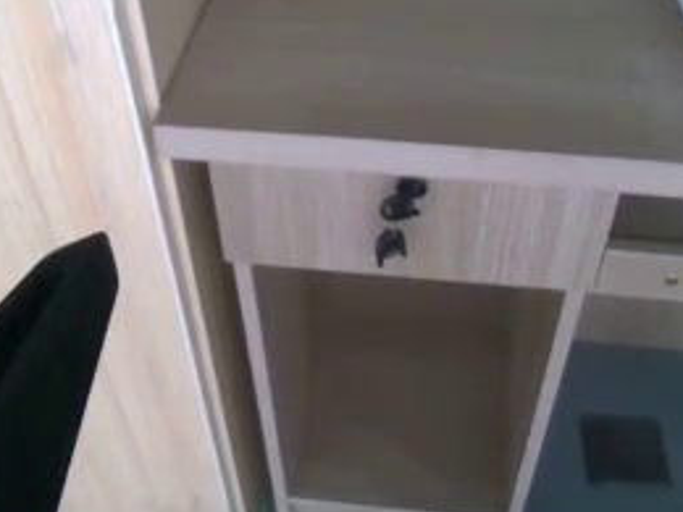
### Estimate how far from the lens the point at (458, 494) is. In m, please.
0.926

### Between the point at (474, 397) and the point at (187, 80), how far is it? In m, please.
0.568

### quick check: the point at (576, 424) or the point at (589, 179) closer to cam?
point at (589, 179)

